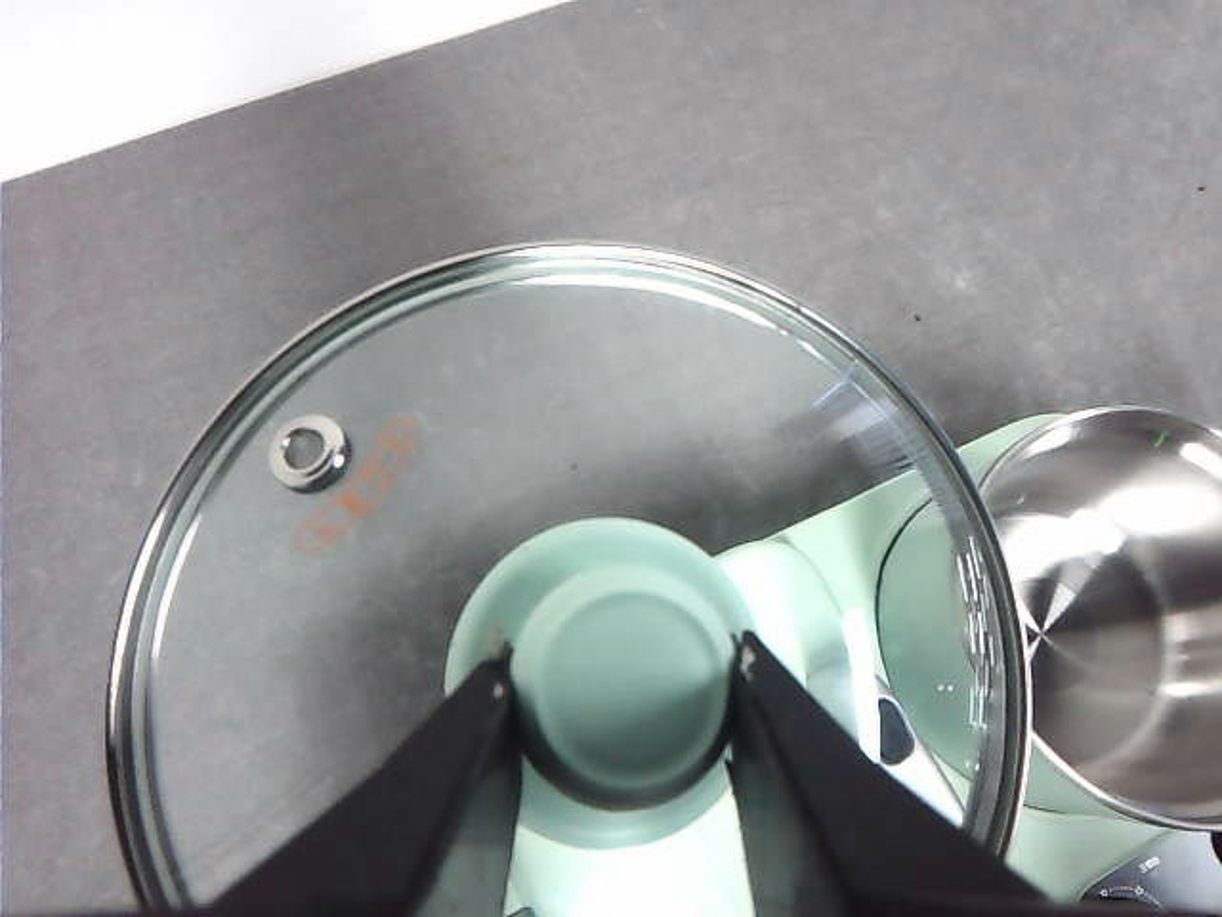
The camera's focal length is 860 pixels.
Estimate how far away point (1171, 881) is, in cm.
36.9
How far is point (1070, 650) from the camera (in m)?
0.379
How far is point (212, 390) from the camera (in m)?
0.466
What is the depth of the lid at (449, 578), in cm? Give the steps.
True size ~ 14.9 cm
Endpoints: (132, 578), (1003, 578)
Apparent size = 1003 - 132 = 871 px
Distance from the camera = focal length * true size / apparent size = 860 * 14.9 / 871 = 14.7 cm
